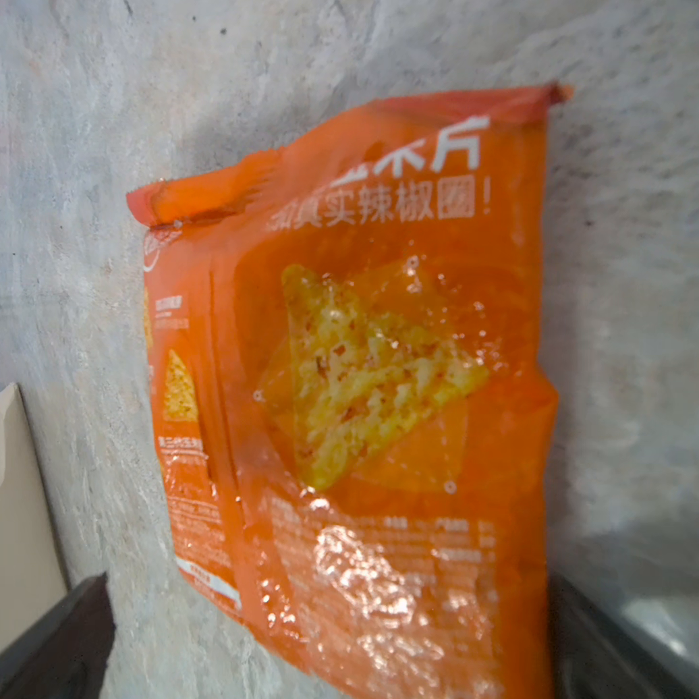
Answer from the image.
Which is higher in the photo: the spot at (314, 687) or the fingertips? In the photo, the fingertips appear higher than the spot at (314, 687).
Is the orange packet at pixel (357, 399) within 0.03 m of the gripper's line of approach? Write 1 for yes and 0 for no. 0
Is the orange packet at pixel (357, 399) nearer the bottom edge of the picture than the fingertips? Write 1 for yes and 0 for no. 0.
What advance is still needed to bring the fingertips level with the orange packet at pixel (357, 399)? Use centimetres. Roughly 1.1 cm ahead of the tips.
